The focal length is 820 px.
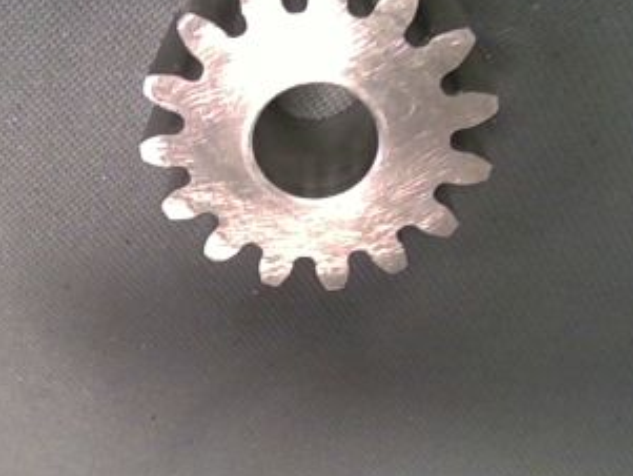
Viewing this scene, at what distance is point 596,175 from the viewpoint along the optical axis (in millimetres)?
128

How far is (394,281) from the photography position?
137mm

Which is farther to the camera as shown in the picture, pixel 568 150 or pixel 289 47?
pixel 568 150

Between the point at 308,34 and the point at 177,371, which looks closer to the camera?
the point at 308,34

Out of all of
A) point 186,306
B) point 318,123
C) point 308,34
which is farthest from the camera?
point 186,306

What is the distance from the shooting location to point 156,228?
5.17 inches

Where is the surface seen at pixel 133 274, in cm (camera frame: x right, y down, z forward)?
(-3.1, 0.6, 13.6)

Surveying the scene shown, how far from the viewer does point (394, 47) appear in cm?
9.2

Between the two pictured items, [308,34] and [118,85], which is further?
[118,85]

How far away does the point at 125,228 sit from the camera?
0.431 feet

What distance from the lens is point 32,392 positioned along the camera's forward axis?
0.149 metres

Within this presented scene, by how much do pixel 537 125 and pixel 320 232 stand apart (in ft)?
0.132

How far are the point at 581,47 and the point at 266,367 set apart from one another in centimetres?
7.3

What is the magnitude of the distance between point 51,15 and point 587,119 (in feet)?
0.257

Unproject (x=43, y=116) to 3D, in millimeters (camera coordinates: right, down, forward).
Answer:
(-42, -18, 121)

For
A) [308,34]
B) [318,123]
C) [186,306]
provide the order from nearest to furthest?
[308,34] → [318,123] → [186,306]

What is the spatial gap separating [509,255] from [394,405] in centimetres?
3.7

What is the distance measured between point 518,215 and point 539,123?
15 mm

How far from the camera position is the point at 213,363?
14.6cm

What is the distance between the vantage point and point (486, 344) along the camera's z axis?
0.473 feet

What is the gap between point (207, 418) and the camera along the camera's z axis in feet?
0.501

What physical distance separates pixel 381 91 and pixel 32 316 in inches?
3.12

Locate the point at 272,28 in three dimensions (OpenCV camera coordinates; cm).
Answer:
(-0.5, -2.3, 9.1)
